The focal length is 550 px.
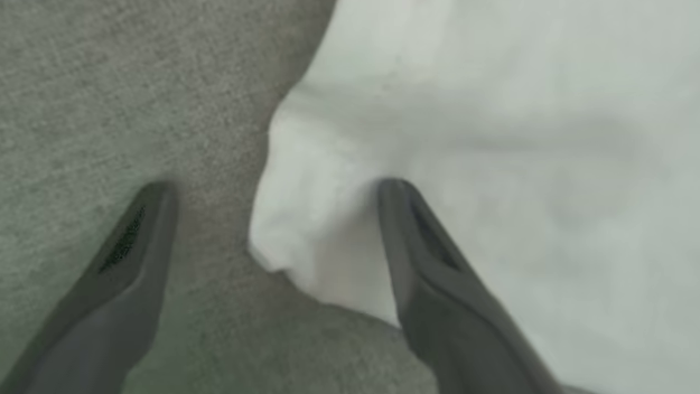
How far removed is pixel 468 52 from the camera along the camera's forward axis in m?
0.098

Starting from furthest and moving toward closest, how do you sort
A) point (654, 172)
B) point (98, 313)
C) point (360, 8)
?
1. point (654, 172)
2. point (360, 8)
3. point (98, 313)

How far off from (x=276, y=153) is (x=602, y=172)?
6.3 centimetres

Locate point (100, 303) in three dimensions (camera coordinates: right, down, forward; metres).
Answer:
(-0.034, 0.015, 0.071)

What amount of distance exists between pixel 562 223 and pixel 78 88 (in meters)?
0.092

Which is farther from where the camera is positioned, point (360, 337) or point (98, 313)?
point (360, 337)

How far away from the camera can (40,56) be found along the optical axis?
80 mm

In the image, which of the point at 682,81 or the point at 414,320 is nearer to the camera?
the point at 414,320

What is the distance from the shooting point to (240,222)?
9.2 centimetres

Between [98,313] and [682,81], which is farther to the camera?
[682,81]

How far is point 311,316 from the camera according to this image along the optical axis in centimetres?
9.8

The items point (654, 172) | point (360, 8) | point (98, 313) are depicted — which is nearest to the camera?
point (98, 313)

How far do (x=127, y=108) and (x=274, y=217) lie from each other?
3.1cm

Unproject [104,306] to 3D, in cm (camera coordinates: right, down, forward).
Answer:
(-3.3, 1.5, 7.1)

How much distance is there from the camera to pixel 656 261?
12.0 cm

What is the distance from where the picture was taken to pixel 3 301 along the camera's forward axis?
8.5 cm

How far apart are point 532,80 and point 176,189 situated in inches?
2.57

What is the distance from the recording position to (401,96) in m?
0.098

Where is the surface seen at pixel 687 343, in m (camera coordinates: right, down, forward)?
(0.068, 0.030, 0.125)

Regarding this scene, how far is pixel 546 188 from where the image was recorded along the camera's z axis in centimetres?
11.1

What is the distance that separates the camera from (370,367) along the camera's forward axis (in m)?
0.103

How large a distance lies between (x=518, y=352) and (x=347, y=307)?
0.033 meters
